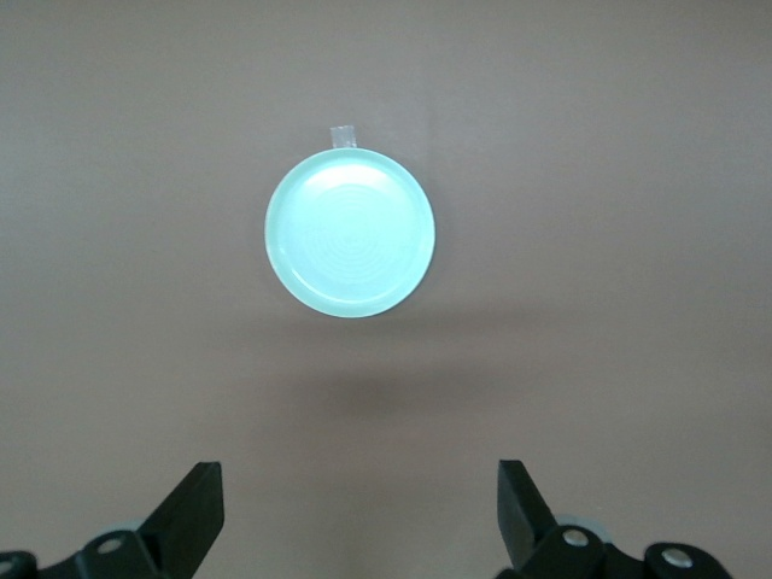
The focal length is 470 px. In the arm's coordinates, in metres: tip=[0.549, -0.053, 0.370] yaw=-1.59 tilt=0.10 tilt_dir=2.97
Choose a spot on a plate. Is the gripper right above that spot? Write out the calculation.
Plate: at (350, 220)
Where the gripper would land: (385, 287)
Offset right in the image ~ -0.037 m
Offset up in the image ~ 0.076 m
Image right, in the arm's axes = (cos(yaw), sin(yaw)) = (cos(-1.59), sin(-1.59)) = (-0.019, -1.000)
Image up, in the arm's axes = (-sin(yaw), cos(yaw)) = (1.000, -0.019)
Move = offset right * image right + offset up * image up = -0.037 * (-0.019, -1.000) + 0.076 * (1.000, -0.019) = (0.077, 0.036) m
New position = tip + move = (0.549, -0.053) + (0.077, 0.036) = (0.626, -0.017) m
Length of the move = sqrt(0.077**2 + 0.036**2) = 0.085 m
Lined up (within 0.02 m)? 0.085 >= 0.02, so no
